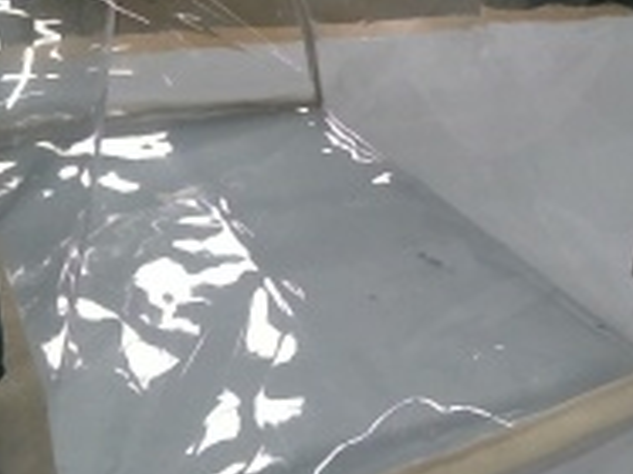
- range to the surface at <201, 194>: 12.2 in
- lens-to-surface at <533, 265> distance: 11.4 in
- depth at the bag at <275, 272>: 10.5 in
